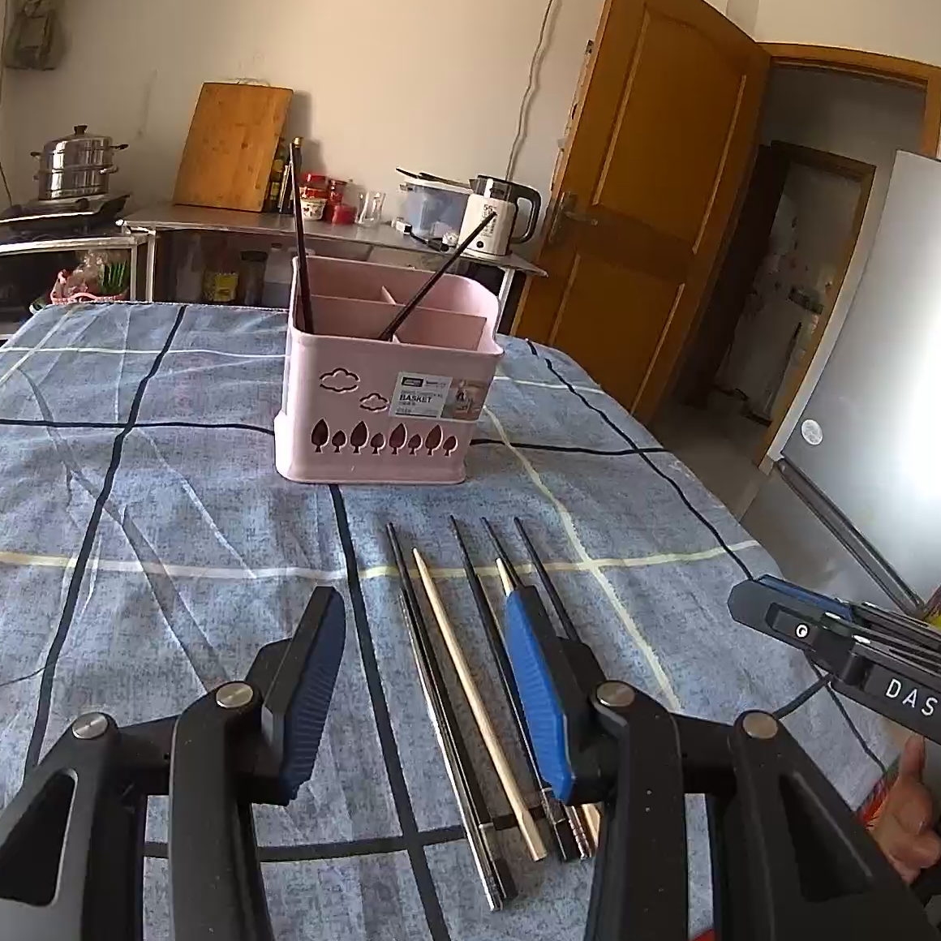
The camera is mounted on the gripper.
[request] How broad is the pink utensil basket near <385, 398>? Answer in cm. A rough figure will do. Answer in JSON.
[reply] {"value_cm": 14}
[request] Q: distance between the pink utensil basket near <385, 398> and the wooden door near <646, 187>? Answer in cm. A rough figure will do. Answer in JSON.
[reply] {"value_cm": 157}
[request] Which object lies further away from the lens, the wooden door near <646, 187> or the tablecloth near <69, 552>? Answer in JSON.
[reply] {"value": "wooden door"}
